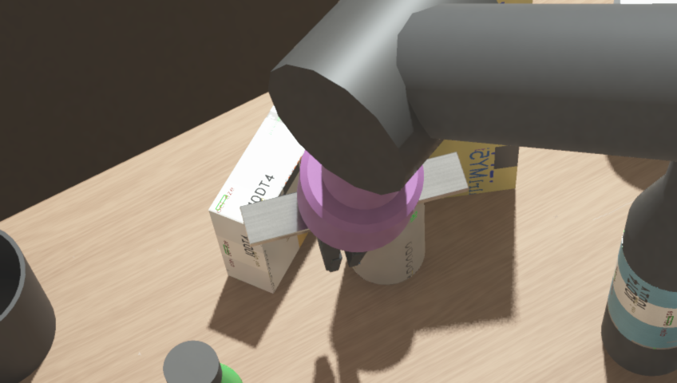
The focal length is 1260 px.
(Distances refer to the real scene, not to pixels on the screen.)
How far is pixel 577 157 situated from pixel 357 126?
0.455 meters

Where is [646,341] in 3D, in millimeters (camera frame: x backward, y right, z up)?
(-770, 188, -92)

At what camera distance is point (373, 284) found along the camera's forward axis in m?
0.858

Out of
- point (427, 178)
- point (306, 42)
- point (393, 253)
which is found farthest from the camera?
point (393, 253)

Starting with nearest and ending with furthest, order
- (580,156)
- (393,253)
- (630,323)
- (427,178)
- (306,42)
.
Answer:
(306,42), (427,178), (630,323), (393,253), (580,156)

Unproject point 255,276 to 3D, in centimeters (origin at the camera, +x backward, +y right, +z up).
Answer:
(-84.9, -5.6, -5.7)

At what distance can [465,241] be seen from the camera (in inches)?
34.31

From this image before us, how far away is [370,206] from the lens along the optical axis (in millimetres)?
616

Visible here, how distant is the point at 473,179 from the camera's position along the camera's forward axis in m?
0.874

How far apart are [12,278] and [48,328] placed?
0.056m

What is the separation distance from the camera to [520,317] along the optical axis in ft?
2.746

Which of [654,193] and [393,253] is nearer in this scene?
[654,193]

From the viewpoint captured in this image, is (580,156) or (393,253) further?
(580,156)

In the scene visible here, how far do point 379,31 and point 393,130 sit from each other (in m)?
0.039

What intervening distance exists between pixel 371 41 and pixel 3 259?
1.502ft

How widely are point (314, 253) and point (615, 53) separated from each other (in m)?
0.487

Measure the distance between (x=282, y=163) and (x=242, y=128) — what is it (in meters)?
0.133

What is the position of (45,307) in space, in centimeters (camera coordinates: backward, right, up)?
(-83.4, -19.4, -7.7)

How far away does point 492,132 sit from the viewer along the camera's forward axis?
45.3 centimetres

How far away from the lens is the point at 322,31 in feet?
1.589

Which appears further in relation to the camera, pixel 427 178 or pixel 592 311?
pixel 592 311

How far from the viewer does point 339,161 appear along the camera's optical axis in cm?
51.1

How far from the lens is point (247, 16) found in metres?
1.299
